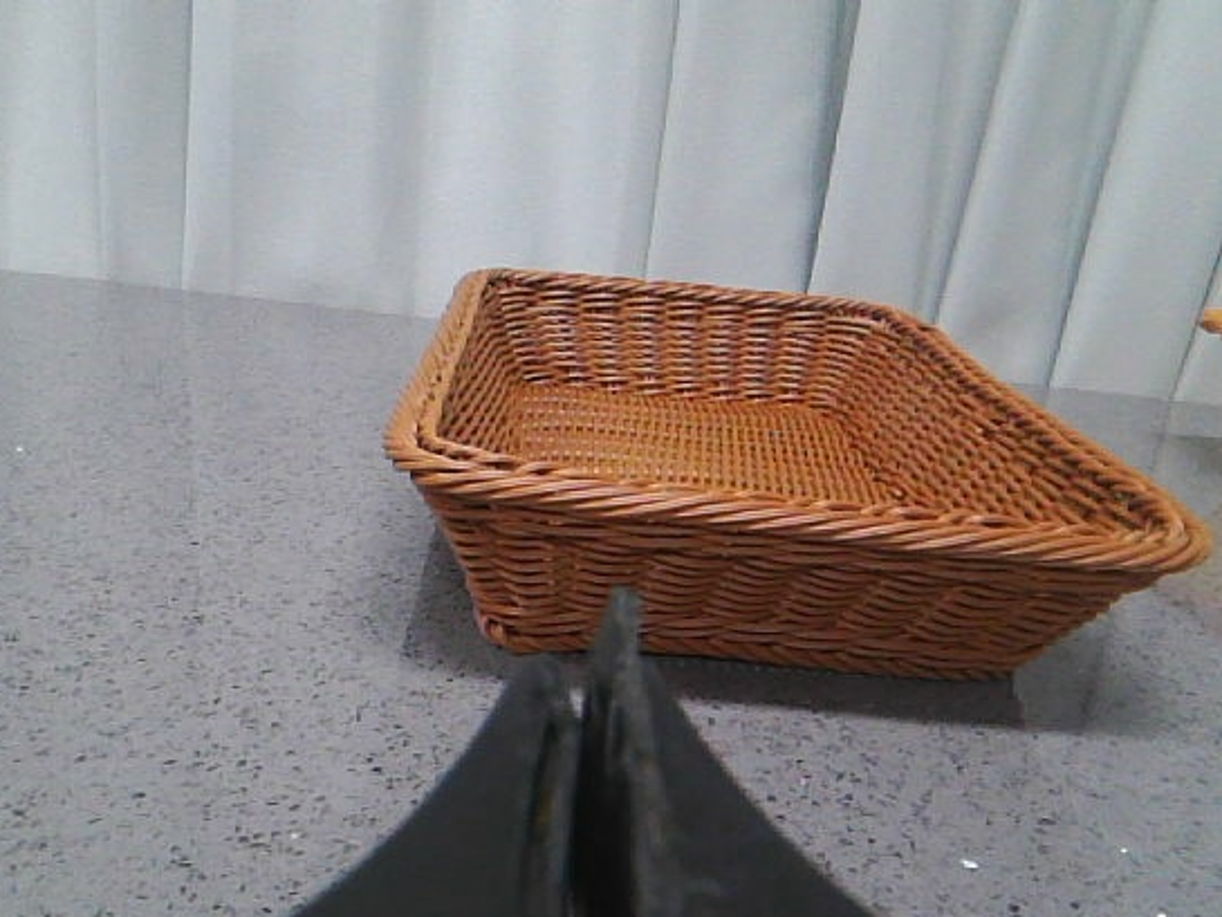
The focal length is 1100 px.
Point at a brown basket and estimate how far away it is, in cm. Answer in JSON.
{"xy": [790, 532], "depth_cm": 29.2}
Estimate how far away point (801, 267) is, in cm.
77.1
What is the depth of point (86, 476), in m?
0.435
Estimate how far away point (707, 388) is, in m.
0.602
